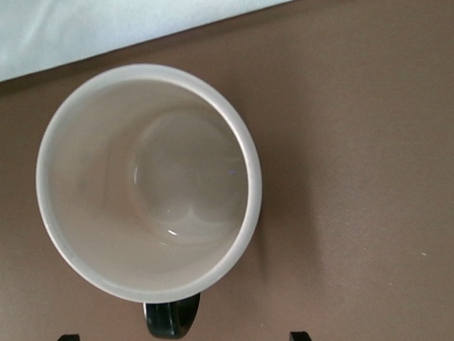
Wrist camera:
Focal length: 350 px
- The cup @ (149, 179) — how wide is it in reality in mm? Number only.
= 95
